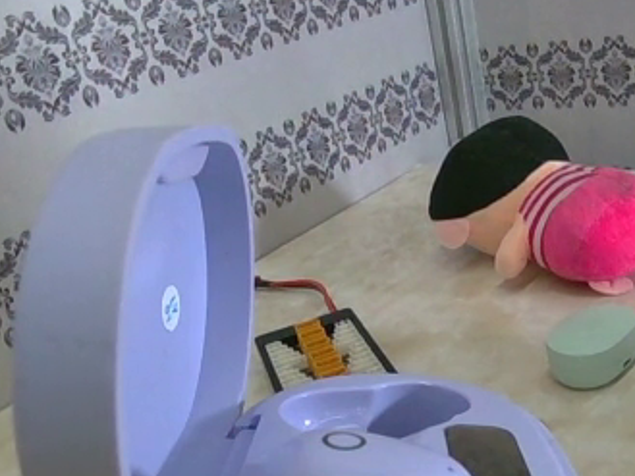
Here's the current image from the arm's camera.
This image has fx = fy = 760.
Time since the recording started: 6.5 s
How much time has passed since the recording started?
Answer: 6.5 seconds
distance the plush doll at pixel column 556, row 212 and the black battery holder at pixel column 325, row 355
In millimeters, please.
Answer: 177
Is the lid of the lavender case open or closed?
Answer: It is open.
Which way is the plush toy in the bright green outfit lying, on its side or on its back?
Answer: The plush toy's outfit is pink, not bright green, and it looks to be lying face down.
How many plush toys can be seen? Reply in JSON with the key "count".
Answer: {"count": 1}
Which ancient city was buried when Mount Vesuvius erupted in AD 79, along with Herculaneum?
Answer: Pompeii was buried by the eruption of Mount Vesuvius in AD 79.
For this image, determine the depth of the plush doll at pixel column 556, row 212. In millimeters, please.
Answer: 482
